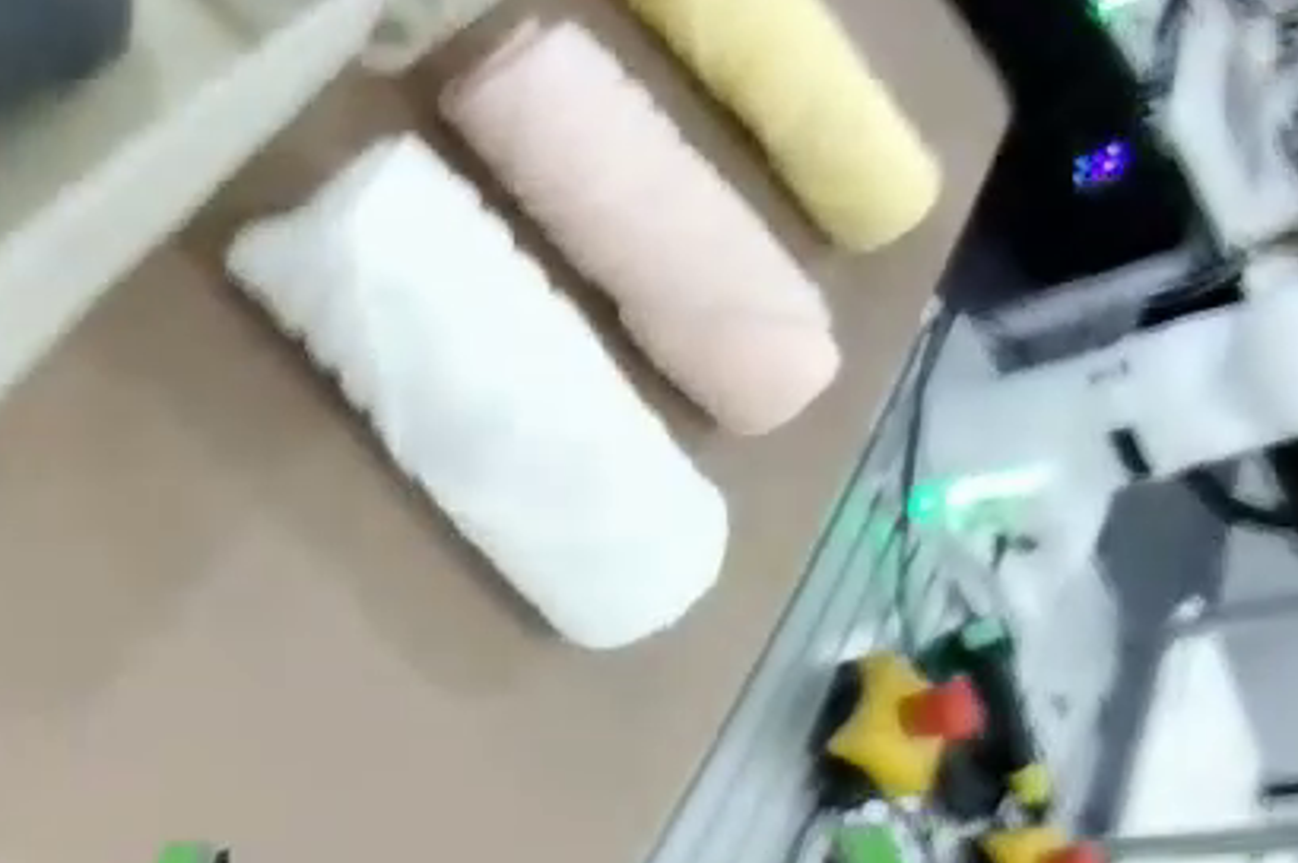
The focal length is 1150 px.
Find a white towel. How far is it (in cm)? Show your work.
Location: (404, 283)
Endpoints: (317, 192), (685, 612)
Size in the image = √((685 − 317)² + (612 − 192)²) = 558 px
True size ≈ 20.3 cm
Distance from the camera = focal length × true size / size in the image = 1150 × 20.3 / 558 = 41.8 cm
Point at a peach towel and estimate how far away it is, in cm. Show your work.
Location: (645, 217)
Endpoints: (588, 279), (717, 170)
Size in the image = √((717 − 588)² + (279 − 170)²) = 169 px
True size ≈ 7.7 cm
Distance from the camera = focal length × true size / size in the image = 1150 × 7.7 / 169 = 52.4 cm
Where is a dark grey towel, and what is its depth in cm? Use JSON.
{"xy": [1, 4], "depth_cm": 30.7}
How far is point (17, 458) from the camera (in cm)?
36.0
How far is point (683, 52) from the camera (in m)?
0.580
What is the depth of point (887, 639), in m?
0.862
